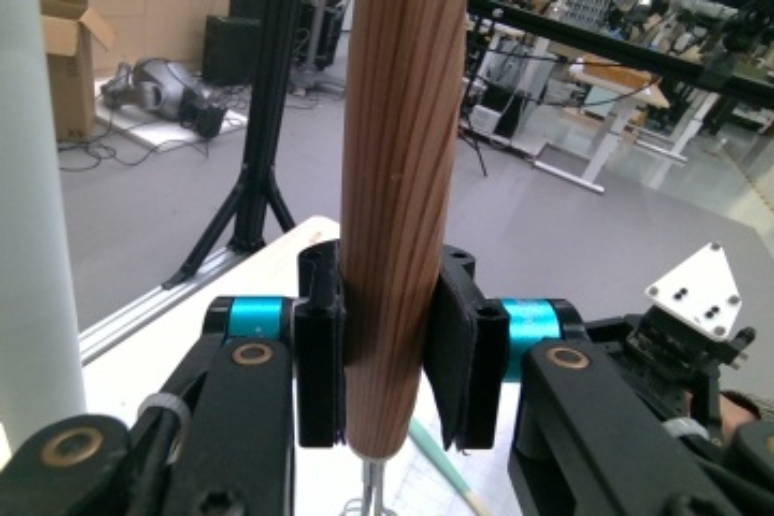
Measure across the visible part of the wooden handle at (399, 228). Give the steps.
Actual size ≈ 1.9 cm
Edges: (342, 223), (442, 232)
Size in the image = √((442 − 342)² + (232 − 223)²) = 100 px
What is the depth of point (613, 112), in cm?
315.1
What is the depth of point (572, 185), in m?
3.135
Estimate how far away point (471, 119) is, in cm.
340.1
